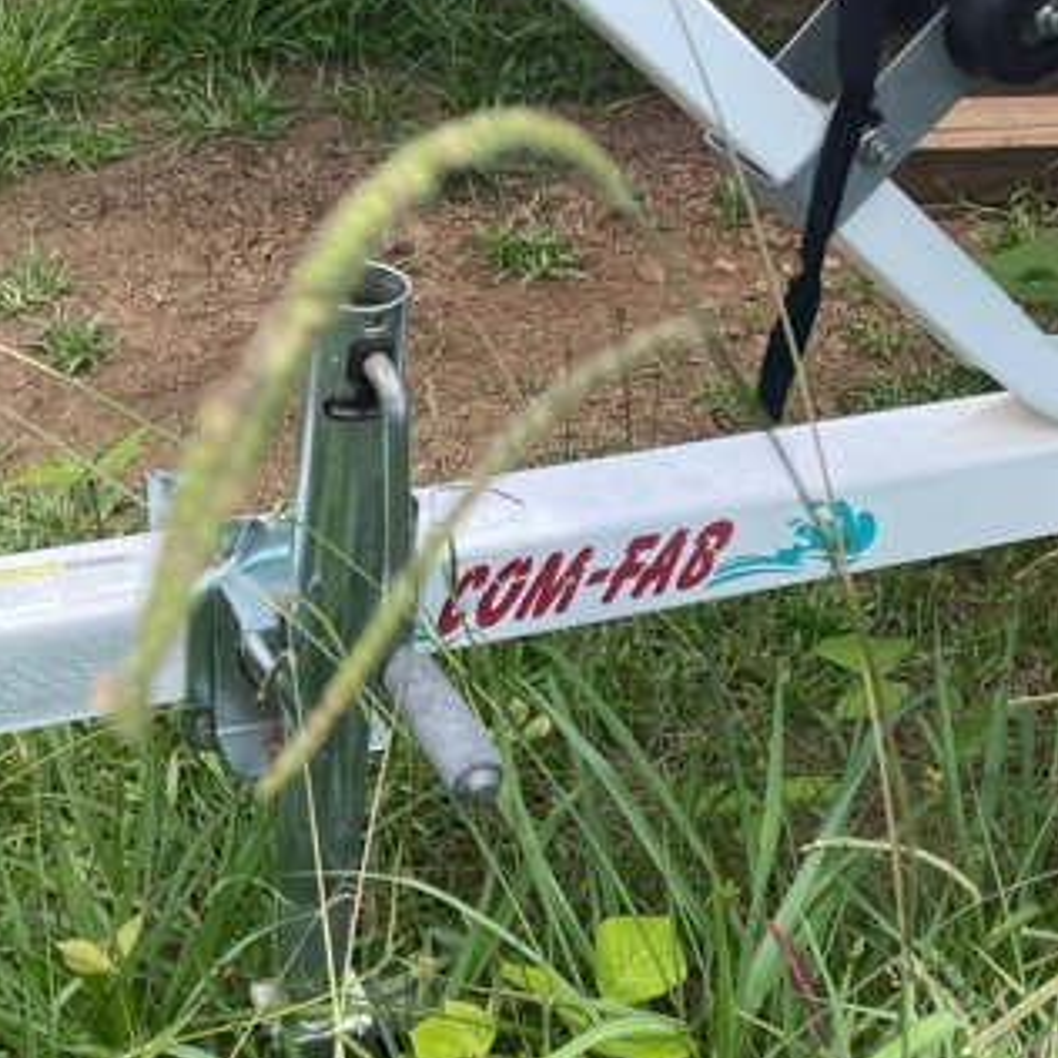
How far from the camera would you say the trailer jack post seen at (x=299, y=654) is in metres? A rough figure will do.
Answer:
I'd say 1.8 meters.
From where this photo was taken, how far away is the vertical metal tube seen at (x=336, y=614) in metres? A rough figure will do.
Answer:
Roughly 1.8 meters.
